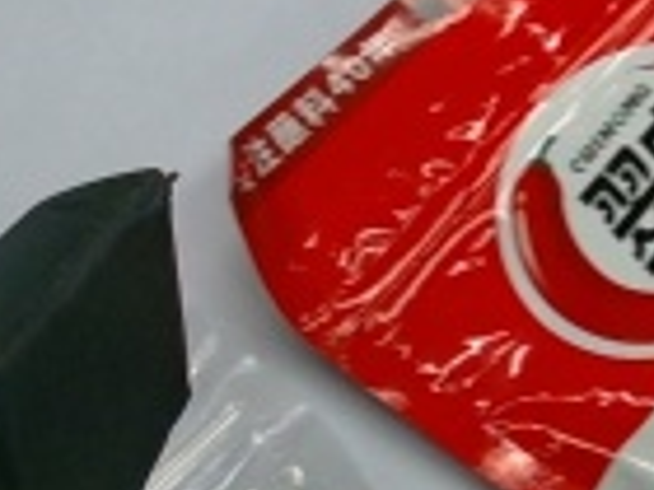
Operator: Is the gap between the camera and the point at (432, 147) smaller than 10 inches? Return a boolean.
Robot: true
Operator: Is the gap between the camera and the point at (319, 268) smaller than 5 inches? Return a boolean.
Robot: false
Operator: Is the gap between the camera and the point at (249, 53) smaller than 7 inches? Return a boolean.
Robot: false
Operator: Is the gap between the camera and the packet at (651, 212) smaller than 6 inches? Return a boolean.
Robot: false
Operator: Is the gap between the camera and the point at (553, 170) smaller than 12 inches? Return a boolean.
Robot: true
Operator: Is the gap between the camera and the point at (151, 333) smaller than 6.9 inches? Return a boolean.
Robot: true
